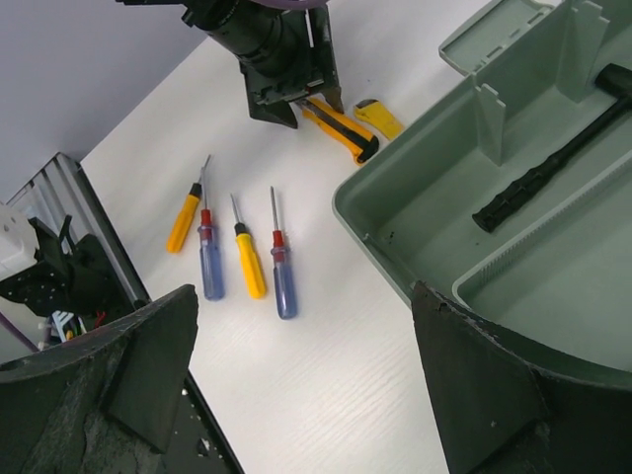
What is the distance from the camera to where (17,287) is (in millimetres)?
410

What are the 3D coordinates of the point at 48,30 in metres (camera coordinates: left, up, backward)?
(0.391, 0.308, -0.561)

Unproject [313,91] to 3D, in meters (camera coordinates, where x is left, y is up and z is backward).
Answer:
(0.002, 0.159, -0.411)

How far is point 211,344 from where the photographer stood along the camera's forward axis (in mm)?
452

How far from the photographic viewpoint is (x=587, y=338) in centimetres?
22.2

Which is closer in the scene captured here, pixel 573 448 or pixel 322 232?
pixel 573 448

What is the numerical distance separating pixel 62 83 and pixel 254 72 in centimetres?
39.9

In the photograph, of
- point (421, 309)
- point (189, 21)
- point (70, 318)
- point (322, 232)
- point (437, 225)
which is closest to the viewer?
point (421, 309)

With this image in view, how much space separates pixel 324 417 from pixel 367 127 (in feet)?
1.08

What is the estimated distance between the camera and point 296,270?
44.4 centimetres

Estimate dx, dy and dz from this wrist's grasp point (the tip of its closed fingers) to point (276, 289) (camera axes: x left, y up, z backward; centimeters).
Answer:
(3.9, -3.5, -28.1)

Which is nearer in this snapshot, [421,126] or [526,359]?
[526,359]

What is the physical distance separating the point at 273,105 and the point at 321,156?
84 mm

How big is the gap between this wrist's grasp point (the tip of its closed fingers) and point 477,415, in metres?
0.07

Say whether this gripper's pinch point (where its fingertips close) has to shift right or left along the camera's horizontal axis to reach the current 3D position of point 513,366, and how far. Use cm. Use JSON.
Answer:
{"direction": "right", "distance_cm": 4.3}

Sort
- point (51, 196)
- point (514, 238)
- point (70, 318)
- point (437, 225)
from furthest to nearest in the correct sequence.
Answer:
point (51, 196) > point (70, 318) > point (437, 225) > point (514, 238)

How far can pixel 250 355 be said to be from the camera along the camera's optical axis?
0.43 meters

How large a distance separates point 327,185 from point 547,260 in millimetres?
272

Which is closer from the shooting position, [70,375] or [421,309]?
[70,375]

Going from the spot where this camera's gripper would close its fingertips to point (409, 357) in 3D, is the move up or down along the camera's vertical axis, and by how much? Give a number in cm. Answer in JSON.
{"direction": "down", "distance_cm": 9.3}

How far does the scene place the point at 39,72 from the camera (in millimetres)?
588

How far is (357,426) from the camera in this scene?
0.37 meters

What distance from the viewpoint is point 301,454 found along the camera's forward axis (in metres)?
0.38

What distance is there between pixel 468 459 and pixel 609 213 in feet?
0.70

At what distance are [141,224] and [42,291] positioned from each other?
159 millimetres

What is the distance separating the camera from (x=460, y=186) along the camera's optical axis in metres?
0.40

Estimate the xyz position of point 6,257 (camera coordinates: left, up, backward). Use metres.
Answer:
(0.307, -0.017, -0.379)
